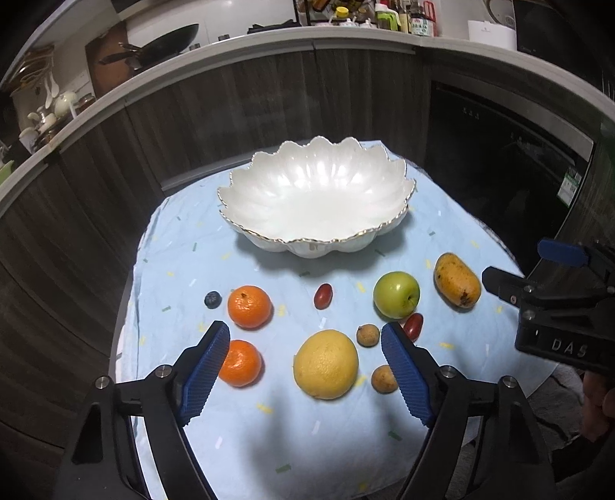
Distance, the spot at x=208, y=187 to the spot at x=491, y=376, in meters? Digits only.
0.571
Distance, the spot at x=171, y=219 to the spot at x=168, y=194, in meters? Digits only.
0.402
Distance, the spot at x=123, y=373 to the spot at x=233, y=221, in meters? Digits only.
0.246
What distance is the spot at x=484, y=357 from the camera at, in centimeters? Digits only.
17.9
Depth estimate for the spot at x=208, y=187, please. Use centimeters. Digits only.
46.4
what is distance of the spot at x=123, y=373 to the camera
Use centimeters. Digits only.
20.8
